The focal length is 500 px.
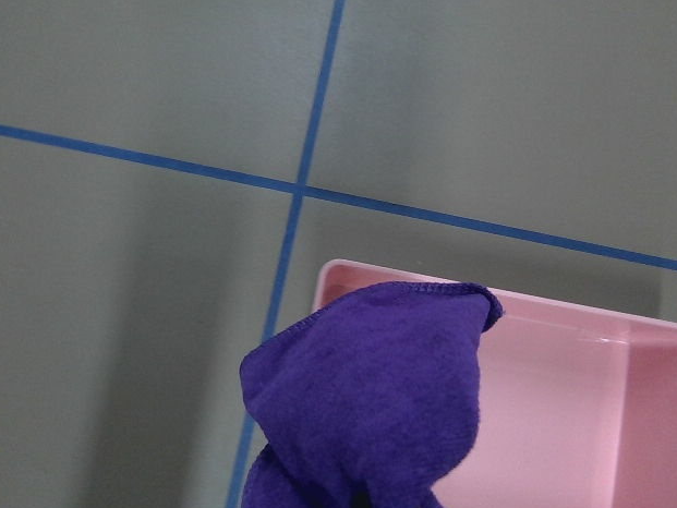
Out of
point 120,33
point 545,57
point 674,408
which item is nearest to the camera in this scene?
point 674,408

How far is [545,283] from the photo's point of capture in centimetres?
49.1

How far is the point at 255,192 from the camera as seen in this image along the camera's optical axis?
1.574ft

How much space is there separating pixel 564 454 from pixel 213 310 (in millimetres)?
351

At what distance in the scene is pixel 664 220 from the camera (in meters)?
0.51

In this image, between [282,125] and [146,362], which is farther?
[282,125]

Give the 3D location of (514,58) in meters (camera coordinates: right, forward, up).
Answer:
(0.181, 0.518, 0.202)

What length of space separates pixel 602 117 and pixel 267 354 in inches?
18.56

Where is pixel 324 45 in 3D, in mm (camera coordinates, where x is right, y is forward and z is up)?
(-14, 503, 209)

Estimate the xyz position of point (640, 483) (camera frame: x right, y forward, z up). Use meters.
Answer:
(0.267, 0.444, -0.203)

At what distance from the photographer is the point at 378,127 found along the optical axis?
0.50m

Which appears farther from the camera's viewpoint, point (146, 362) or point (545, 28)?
point (545, 28)

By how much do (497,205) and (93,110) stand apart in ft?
1.31

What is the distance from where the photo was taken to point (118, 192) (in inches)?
18.47

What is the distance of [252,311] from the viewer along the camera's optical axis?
1.530 ft

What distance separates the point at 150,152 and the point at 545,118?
0.39 meters

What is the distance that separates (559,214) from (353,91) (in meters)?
0.24

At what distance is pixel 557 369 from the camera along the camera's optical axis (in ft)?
1.57

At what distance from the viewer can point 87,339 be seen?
0.45 metres

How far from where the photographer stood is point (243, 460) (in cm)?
45.1

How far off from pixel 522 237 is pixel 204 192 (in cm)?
31.1

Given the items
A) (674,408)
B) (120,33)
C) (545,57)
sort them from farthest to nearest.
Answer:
(545,57), (120,33), (674,408)

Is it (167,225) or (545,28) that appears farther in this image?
(545,28)
